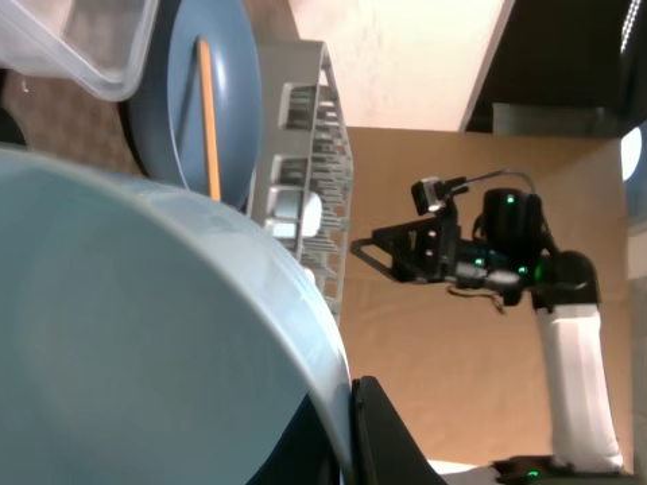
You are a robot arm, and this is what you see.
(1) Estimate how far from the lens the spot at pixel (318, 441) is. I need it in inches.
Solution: Roughly 3 inches from the viewpoint.
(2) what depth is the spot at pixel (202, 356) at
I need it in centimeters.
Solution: It's roughly 13 centimeters from the lens.
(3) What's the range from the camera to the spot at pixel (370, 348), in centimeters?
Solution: It's 107 centimeters away.
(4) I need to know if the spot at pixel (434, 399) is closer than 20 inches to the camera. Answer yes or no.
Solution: No
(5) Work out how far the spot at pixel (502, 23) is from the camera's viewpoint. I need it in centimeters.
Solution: It's 79 centimeters away.
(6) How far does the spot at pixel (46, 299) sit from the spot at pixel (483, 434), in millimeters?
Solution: The distance is about 1086 millimeters.
